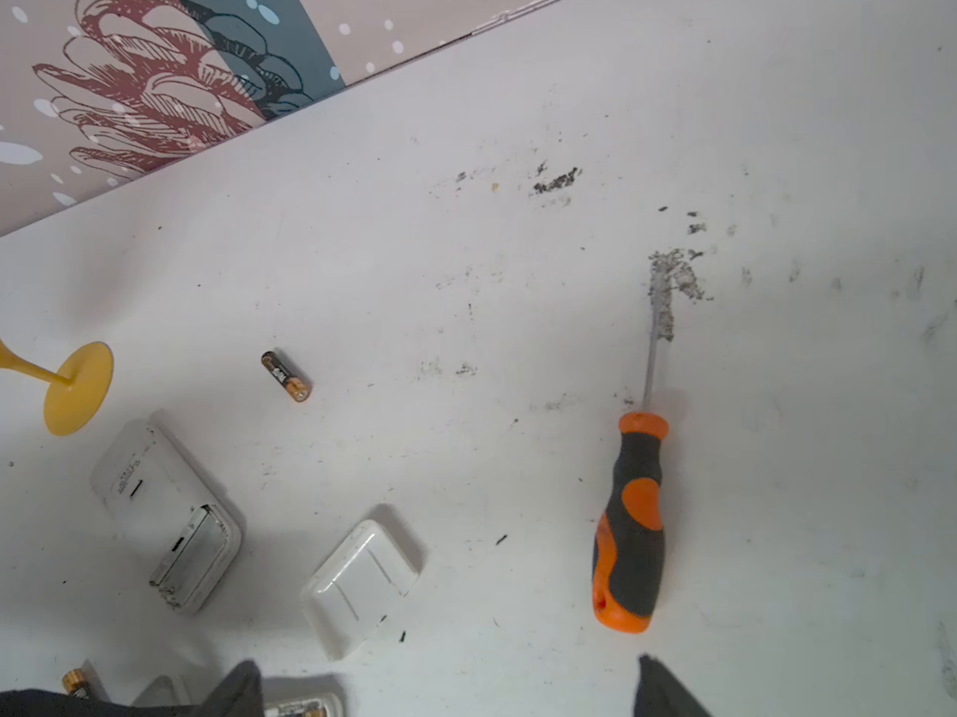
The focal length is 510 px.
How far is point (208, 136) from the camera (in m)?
0.484
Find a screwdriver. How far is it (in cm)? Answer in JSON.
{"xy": [630, 529], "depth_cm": 19.0}
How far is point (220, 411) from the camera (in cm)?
33.2
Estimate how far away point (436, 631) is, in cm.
22.9
